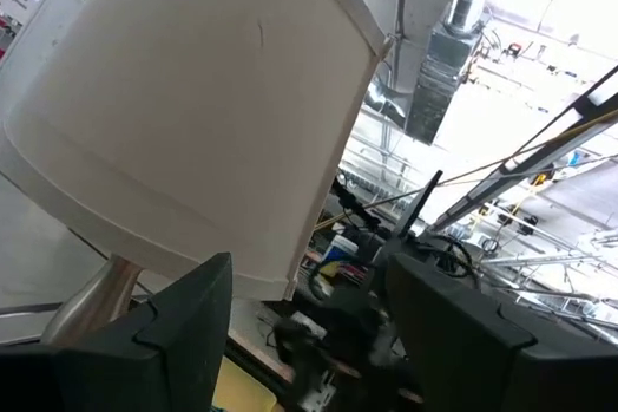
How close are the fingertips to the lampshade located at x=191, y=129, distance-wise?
approx. 5.0in
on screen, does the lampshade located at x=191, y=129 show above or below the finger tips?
above
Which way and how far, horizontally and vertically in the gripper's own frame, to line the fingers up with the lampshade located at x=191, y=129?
left by 2.2in and up by 0.9in
